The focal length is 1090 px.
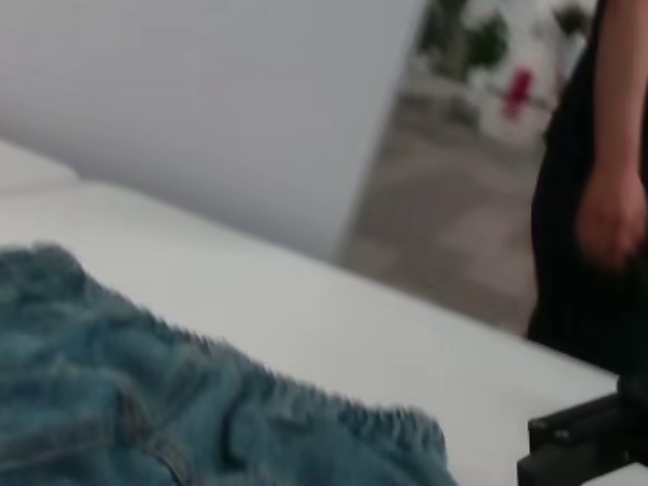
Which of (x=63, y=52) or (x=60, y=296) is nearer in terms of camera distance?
(x=60, y=296)

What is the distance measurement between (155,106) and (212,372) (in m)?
0.44

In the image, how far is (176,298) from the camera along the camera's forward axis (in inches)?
24.02

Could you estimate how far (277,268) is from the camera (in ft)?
2.38

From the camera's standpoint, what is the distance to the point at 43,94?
0.88 m

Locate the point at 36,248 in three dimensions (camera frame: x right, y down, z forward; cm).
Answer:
(-13.5, 0.3, 51.3)

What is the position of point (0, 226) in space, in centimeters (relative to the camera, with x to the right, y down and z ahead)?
(-18.9, -1.0, 63.8)

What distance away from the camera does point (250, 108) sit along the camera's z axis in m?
0.85

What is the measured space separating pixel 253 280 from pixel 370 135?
0.20m

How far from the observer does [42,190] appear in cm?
73.4

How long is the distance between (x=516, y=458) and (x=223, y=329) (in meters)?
0.17

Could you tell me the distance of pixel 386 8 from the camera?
2.664 ft

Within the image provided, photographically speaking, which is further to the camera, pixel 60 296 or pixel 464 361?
pixel 464 361

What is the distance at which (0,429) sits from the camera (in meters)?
0.36

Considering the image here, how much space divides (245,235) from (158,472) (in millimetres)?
391

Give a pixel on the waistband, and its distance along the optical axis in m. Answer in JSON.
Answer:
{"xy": [358, 418], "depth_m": 0.461}

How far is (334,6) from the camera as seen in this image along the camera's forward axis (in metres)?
0.82
